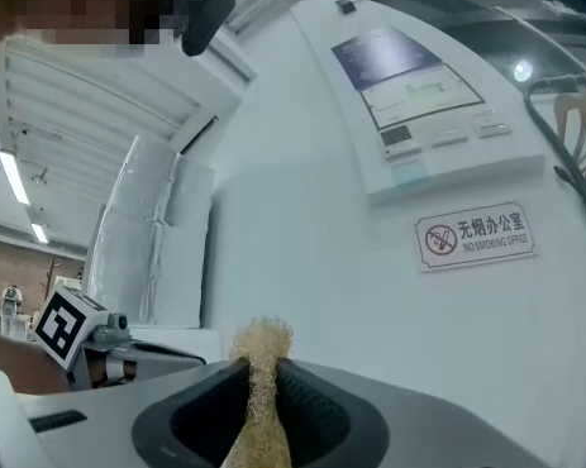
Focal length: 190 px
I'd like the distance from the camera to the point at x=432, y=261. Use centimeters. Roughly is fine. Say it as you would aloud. Thirty-five centimetres.
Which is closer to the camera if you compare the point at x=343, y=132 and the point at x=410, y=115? The point at x=410, y=115.
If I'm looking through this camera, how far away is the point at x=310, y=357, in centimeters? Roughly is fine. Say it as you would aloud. Thirty-nine centimetres.
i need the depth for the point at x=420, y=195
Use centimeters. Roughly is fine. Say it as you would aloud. Forty centimetres.
